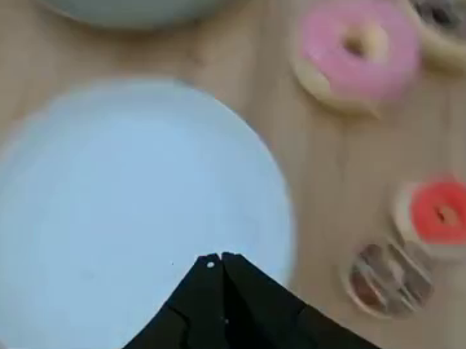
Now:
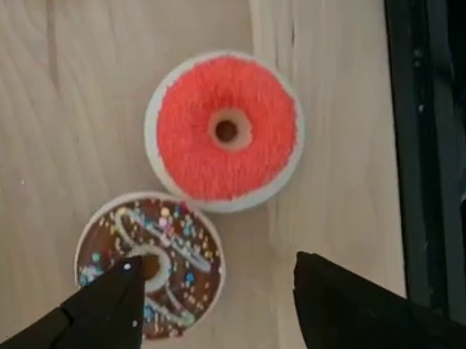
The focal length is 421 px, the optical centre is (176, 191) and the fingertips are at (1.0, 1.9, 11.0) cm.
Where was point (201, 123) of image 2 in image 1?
[433, 209]
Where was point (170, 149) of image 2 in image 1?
[416, 216]
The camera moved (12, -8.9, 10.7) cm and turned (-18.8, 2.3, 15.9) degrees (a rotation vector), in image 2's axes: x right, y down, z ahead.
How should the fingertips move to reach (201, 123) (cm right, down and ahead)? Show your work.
In image 1: (433, 209)
Lens distortion: small
Without the rotation = (433, 209) rotated by (18.8, -2.3, -15.9) degrees = (402, -3)
Shift in x = 402 - 201 = 201 px
Pixels from centre = 402 - 176 = 226 px
Depth = (focal length * move right - pixels from centre * move ahead) / shift = (421 * 12 - 226 * 10.7) / 201 = (5052 - 2418.2) / 201 = 2633.8 / 201 = 13.1 cm
Right of the camera = (x - centre x) * depth / focal length = (201 - 176) * 13.1 / 421 = 0.8 cm
Down from the camera = (y - centre y) * depth / focal length = (123 - 191) * 13.1 / 421 = -2.1 cm
Offset = (right, down, depth) - fingertips = (0.8, -2.1, 13.1) - (1.0, 1.9, 11.0) = (-0.2, -4.0, 2.1) cm
Between the fingers? no
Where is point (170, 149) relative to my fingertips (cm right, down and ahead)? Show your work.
In image 1: (416, 216)
Lens distortion: small
Without the rotation = (416, 216) rotated by (18.8, -2.3, -15.9) degrees = (386, 9)
Shift in x = 386 - 170 = 216 px
Pixels from centre = 386 - 176 = 210 px
Depth = (focal length * move right - pixels from centre * move ahead) / shift = (421 * 12 - 210 * 10.7) / 216 = (5052 - 2247) / 216 = 2805 / 216 = 13.0 cm
Right of the camera = (x - centre x) * depth / focal length = (170 - 176) * 13.0 / 421 = -0.2 cm
Down from the camera = (y - centre y) * depth / focal length = (149 - 191) * 13.0 / 421 = -1.3 cm
Offset = (right, down, depth) - fingertips = (-0.2, -1.3, 13.0) - (1.0, 1.9, 11.0) = (-1.2, -3.2, 2.0) cm
Between the fingers? no
